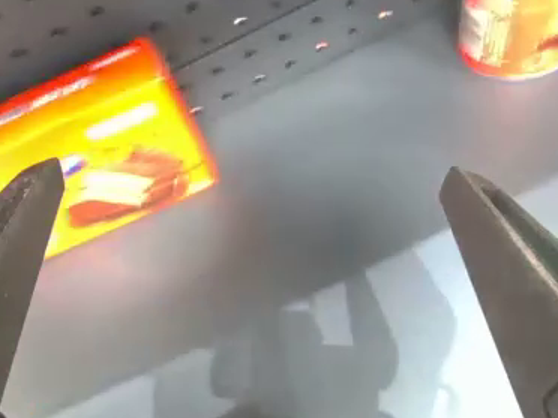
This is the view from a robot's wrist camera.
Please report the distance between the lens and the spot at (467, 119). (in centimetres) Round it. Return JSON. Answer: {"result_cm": 31}
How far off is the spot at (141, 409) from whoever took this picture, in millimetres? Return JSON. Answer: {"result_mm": 253}
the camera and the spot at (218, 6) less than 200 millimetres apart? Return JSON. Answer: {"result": false}
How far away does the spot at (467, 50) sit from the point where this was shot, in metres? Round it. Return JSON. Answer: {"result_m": 0.32}
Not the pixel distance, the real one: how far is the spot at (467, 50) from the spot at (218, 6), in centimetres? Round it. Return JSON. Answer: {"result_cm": 16}
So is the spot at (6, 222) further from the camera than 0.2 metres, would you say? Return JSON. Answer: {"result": false}
